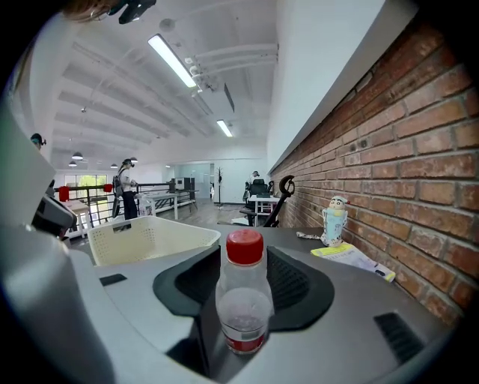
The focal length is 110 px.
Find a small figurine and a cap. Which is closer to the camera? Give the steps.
Small figurine: at (334, 215), depth ≈ 38.0 cm
Cap: at (243, 243), depth ≈ 9.0 cm
Comparison: 9.0 < 38.0
Closer: cap
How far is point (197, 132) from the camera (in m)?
5.141
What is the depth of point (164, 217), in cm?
314.1
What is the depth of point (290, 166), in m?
1.558
